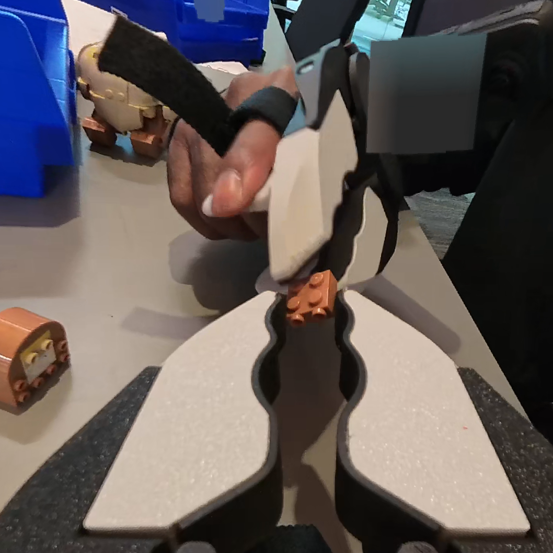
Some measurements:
The estimated depth of point (75, 491) from the camera is seven centimetres.
In camera coordinates, point (80, 532) has a depth of six centimetres.
Looking through the camera, point (89, 110) is about forty-one centimetres away.
